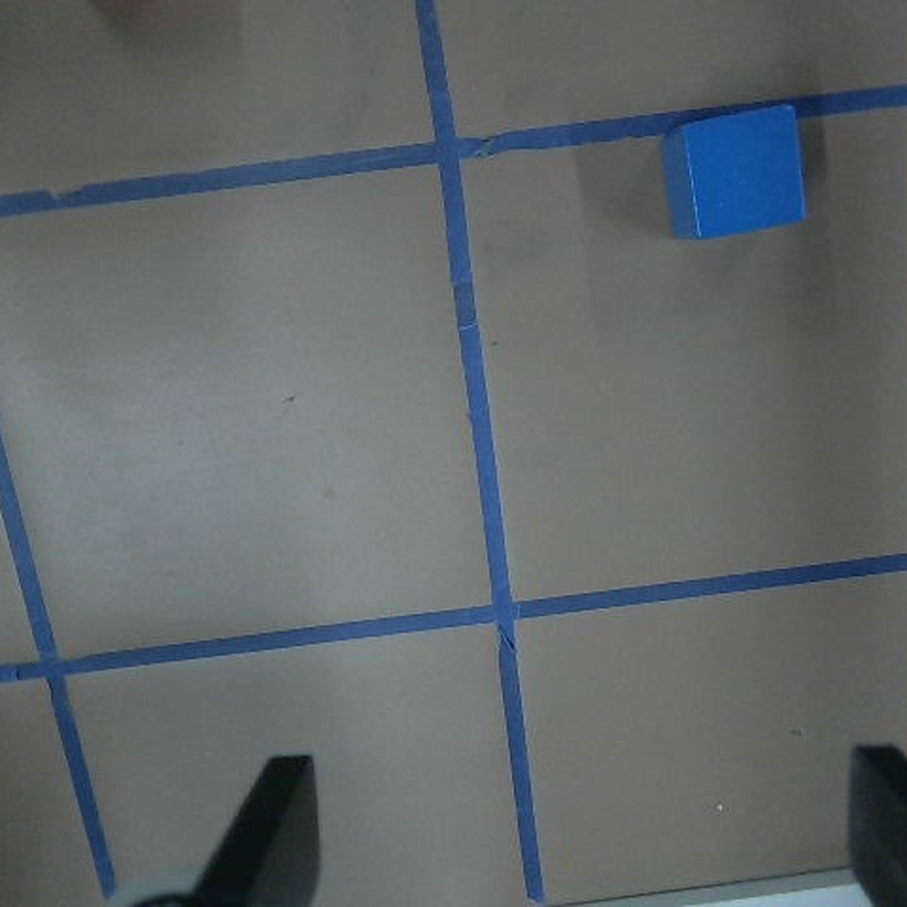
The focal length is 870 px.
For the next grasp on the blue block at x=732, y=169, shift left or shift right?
right

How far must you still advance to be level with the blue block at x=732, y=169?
around 23.5 centimetres

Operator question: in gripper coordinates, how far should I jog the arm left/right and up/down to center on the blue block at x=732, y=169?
right by 8.3 centimetres, up by 16.1 centimetres

